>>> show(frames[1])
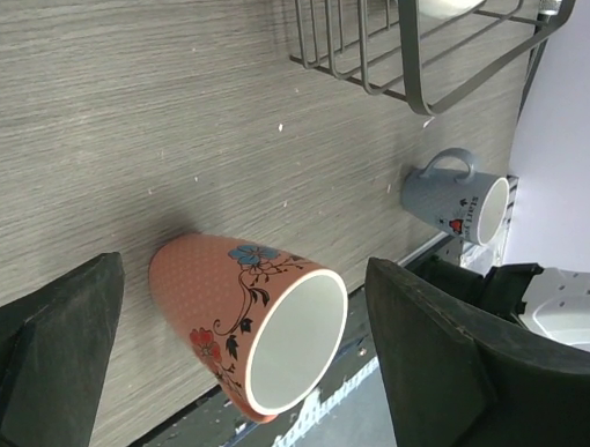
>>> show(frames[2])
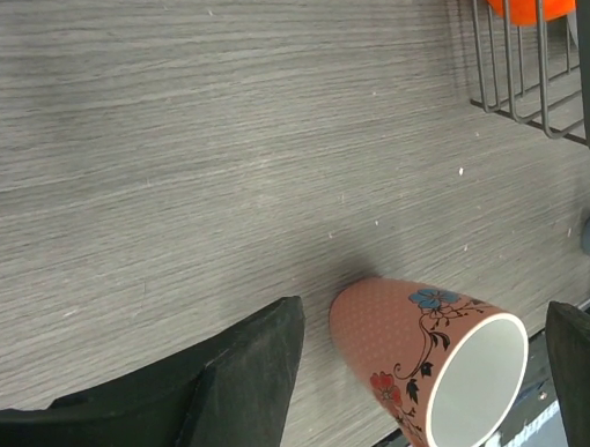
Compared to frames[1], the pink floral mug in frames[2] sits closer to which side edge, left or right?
Right
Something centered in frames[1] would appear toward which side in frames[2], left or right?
Right
